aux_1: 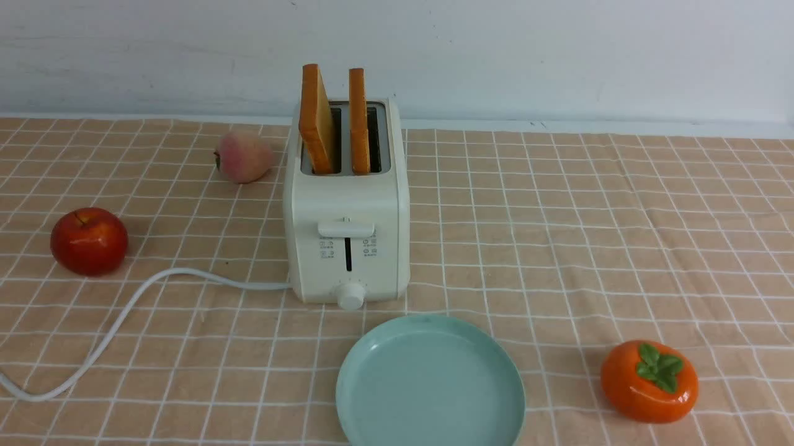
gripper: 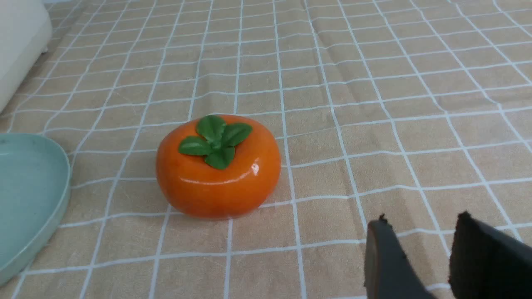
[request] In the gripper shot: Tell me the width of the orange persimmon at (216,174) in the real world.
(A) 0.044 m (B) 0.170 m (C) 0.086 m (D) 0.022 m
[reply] C
